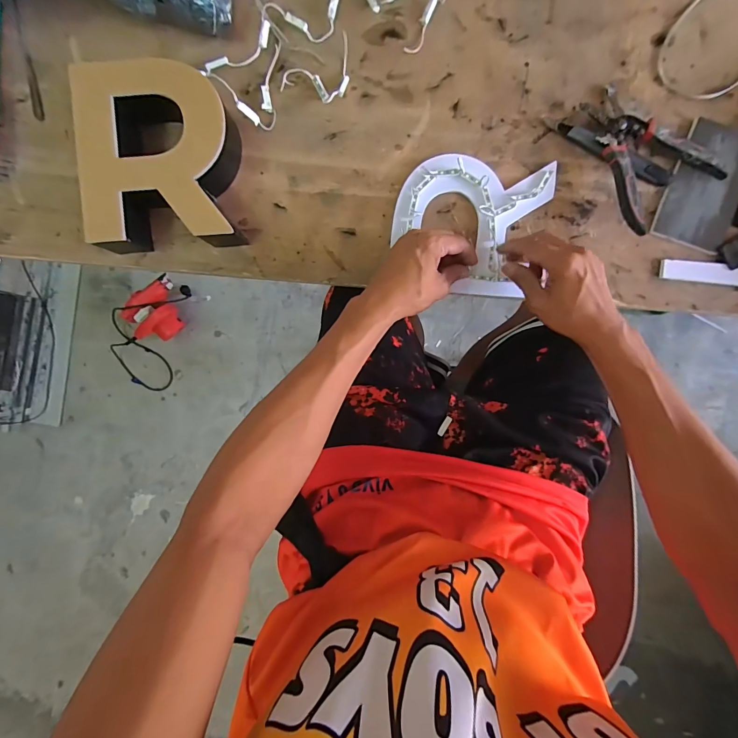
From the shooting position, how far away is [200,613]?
204 millimetres

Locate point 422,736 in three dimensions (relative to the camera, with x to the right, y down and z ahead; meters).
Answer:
(0.025, 0.173, 0.176)

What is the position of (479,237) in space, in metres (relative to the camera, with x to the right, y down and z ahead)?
(0.131, -0.155, 0.439)

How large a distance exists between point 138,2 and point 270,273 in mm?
323

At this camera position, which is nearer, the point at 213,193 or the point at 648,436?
the point at 648,436

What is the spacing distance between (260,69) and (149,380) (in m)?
1.064

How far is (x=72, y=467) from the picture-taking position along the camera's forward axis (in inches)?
48.12

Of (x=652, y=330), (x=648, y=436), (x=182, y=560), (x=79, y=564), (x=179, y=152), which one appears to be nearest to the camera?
(x=182, y=560)

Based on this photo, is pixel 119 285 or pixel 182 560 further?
pixel 119 285

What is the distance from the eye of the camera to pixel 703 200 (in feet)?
1.393

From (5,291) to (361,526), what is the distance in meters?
1.477

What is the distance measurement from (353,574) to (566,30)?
0.624 m

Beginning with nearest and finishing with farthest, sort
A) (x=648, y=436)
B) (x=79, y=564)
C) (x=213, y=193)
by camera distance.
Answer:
(x=648, y=436), (x=213, y=193), (x=79, y=564)

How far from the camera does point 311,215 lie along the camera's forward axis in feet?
1.462

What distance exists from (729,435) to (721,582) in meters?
1.284

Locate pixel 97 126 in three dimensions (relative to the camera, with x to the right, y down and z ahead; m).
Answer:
(-0.282, -0.253, 0.388)

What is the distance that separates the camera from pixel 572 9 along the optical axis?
0.426m

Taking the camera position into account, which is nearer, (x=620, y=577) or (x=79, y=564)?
(x=620, y=577)

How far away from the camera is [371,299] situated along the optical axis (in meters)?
0.368

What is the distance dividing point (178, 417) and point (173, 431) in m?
0.049

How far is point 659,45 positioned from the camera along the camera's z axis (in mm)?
424

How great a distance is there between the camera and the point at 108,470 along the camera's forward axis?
1.218m

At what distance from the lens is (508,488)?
15.72 inches
